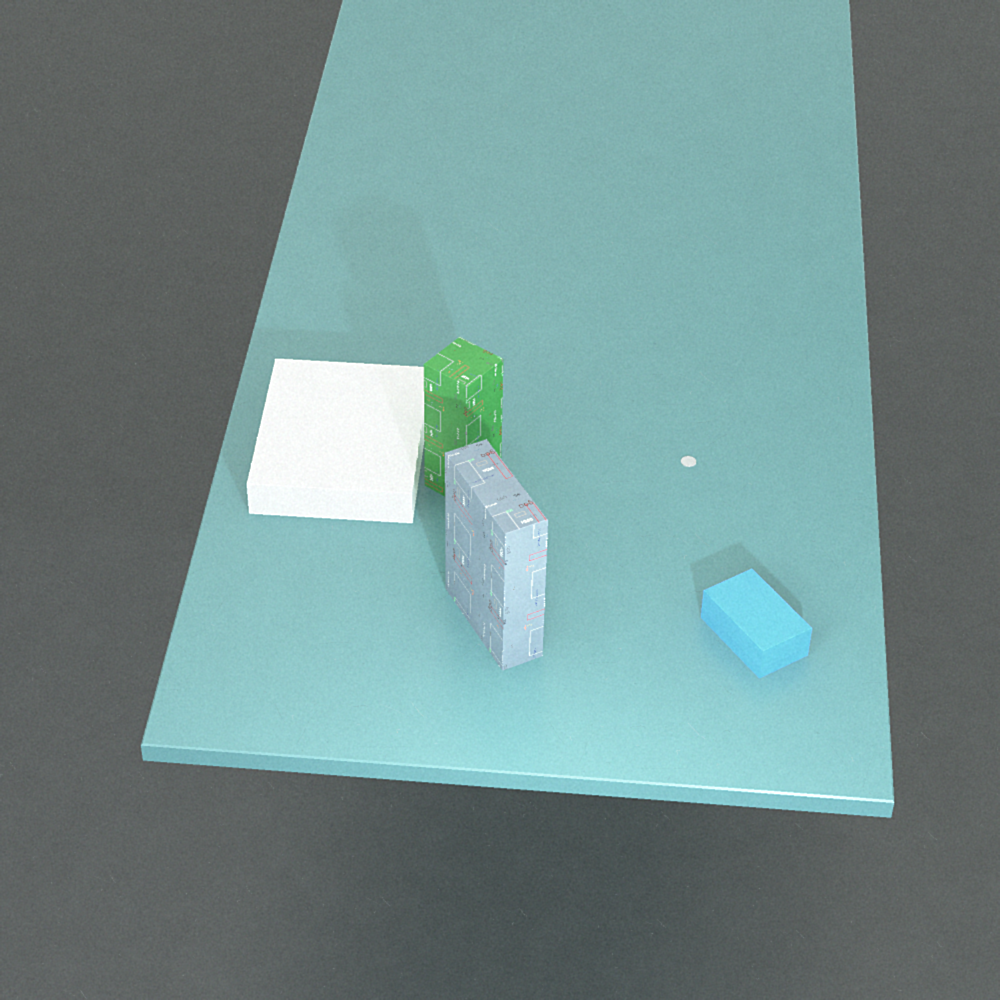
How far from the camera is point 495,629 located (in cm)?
265.0

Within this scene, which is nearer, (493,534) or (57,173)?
(493,534)

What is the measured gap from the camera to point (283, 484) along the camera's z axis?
283.4 centimetres

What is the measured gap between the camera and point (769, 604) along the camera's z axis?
269.5 cm

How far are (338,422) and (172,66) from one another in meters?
2.69

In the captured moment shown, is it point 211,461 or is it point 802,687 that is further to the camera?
point 211,461

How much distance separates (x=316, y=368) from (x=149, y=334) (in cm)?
168.5

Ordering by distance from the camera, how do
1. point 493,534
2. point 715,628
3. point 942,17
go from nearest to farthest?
point 493,534
point 715,628
point 942,17

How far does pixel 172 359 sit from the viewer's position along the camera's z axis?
4.55 m

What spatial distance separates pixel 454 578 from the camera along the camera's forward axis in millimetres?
2730

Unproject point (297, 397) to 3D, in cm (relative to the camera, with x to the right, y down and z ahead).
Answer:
(-26.8, -13.6, 296.1)

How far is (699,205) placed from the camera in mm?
3389

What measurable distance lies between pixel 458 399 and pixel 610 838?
1.14 metres

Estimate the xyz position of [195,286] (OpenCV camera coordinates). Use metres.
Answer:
(-0.644, -0.452, 4.736)

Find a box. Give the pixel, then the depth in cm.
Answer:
(756, 623), 267.1 cm

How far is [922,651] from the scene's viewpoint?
3.98m

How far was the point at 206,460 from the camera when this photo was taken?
4.33m

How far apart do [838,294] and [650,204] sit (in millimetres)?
340
